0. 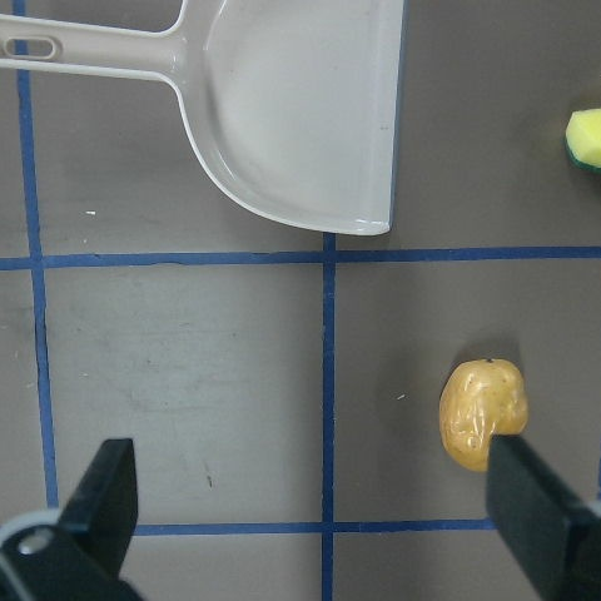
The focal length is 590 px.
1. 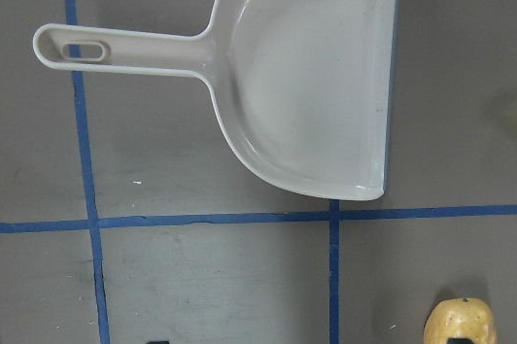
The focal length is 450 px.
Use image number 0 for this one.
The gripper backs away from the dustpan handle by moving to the right.
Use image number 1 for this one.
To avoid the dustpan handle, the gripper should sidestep right.
